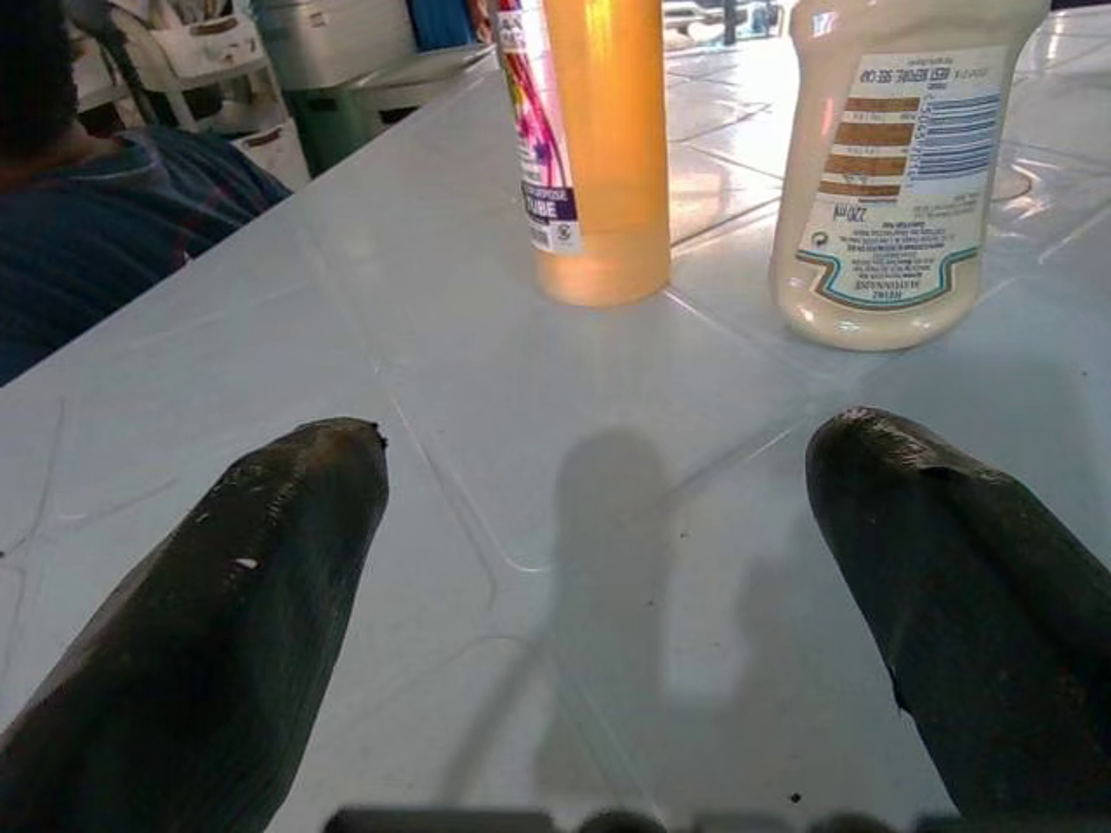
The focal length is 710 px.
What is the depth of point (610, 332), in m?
0.252
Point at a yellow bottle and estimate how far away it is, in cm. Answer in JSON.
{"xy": [584, 59], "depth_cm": 21.4}
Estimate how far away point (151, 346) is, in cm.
30.3
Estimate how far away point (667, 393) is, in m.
0.216
